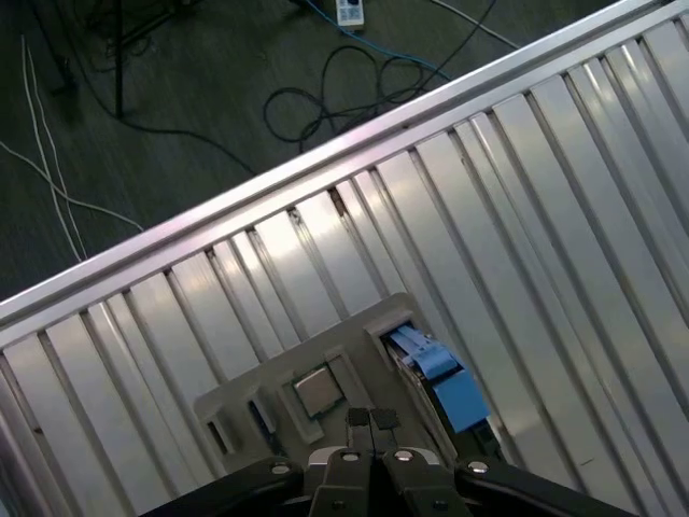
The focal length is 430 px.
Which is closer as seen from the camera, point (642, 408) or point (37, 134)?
point (642, 408)

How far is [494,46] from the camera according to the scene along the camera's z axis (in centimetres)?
125.6

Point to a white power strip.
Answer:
(350, 12)

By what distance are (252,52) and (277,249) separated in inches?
41.55

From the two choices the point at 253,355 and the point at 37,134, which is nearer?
the point at 253,355

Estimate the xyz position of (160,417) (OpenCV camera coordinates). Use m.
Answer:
(-0.157, 0.133, 0.367)

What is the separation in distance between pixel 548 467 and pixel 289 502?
0.358m

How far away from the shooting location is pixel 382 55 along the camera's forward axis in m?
1.240

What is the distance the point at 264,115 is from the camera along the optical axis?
122.0 centimetres

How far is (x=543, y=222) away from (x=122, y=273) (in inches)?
14.83

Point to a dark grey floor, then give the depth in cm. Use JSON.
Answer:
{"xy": [195, 75], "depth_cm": 121.5}

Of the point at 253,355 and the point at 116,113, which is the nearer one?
the point at 253,355

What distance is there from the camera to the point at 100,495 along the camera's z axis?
1.190 ft

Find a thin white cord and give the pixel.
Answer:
[44,162]

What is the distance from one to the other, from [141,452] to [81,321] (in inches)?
4.92

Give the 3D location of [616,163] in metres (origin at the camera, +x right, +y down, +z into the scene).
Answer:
(0.252, -0.092, 0.388)

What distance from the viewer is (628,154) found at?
38.9 cm

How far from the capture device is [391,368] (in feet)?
1.083

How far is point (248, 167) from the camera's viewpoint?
1.213m

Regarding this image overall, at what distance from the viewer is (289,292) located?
37.4 cm
